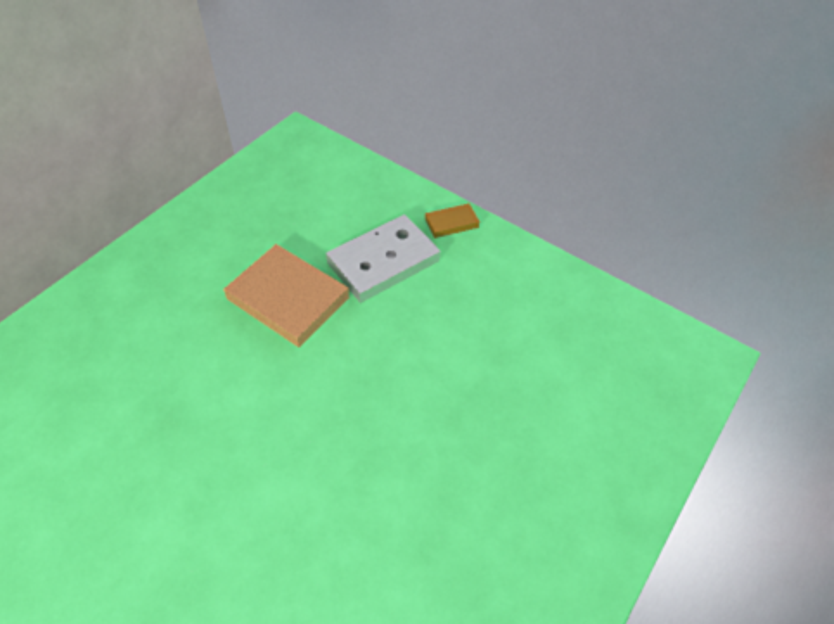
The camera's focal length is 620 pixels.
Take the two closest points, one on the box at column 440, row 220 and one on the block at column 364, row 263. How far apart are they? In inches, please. 0.7
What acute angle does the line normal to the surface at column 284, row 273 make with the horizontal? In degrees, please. 90
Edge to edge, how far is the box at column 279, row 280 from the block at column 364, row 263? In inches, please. 0.3
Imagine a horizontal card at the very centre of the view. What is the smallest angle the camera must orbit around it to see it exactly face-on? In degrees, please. 37
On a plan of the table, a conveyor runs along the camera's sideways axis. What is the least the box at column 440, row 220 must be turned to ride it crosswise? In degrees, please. 66
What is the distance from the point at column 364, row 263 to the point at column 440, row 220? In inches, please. 5.1
